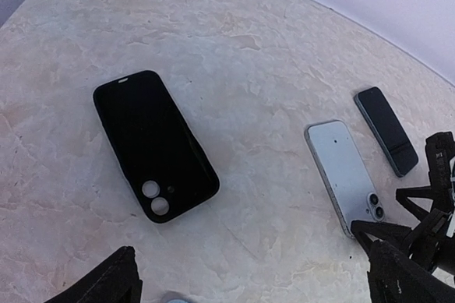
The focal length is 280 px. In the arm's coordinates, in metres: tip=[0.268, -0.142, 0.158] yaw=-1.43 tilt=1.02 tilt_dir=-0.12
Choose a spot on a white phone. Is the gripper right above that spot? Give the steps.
White phone: pixel (355, 200)
Spot straight below the gripper: (186, 264)
Error right in the image ≈ 0.194 m
Error up in the image ≈ 0.070 m
Image right, in the arm's axes = (cos(yaw), sin(yaw)) = (cos(-1.43), sin(-1.43)) = (0.140, -0.990)
Image up, in the arm's axes = (-sin(yaw), cos(yaw)) = (0.990, 0.140)
Move = error right × image right + error up × image up = 0.194 × (0.140, -0.990) + 0.070 × (0.990, 0.140) = (0.096, -0.182) m
New position = tip + move = (0.268, -0.142) + (0.096, -0.182) = (0.364, -0.324) m
Distance to move = √(0.096² + (-0.182)²) = 0.206 m
Lined up (within 0.02 m)? 0.206 ≥ 0.02, so no
